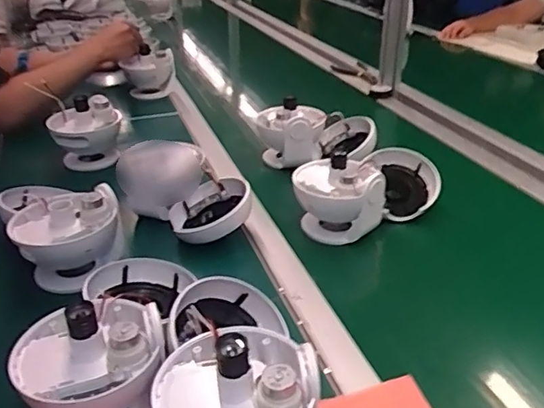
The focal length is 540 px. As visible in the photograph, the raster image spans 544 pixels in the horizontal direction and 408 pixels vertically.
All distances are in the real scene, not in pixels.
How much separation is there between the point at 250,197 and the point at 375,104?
65.0 centimetres

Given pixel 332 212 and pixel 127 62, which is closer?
pixel 332 212

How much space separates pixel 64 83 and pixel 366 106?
0.698 m

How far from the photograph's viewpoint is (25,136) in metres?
1.062

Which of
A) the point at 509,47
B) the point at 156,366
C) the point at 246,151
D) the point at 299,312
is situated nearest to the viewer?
the point at 156,366

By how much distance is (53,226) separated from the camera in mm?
632

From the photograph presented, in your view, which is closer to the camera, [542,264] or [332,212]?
[332,212]

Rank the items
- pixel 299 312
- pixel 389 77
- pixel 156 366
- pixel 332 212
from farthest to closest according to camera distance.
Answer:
pixel 389 77, pixel 332 212, pixel 299 312, pixel 156 366

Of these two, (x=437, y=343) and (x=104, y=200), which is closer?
(x=104, y=200)

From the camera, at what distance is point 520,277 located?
3.824 feet

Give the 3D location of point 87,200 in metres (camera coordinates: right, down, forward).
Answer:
(-0.214, -0.004, 0.628)

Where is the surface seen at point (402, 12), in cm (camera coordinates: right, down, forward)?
(29.0, -42.4, 118.9)

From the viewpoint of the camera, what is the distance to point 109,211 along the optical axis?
0.620 m

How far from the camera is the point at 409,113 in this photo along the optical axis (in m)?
1.173

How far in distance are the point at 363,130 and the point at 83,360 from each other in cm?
61.0

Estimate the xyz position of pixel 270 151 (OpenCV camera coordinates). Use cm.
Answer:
(-0.3, -9.1, 94.1)

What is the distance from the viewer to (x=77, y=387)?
422 millimetres

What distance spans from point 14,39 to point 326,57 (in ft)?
5.084

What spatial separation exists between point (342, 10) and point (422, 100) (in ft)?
4.135

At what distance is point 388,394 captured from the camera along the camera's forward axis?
46.6 cm

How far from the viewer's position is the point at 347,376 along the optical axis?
548 mm

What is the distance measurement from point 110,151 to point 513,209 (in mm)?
812

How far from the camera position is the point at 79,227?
24.71 inches
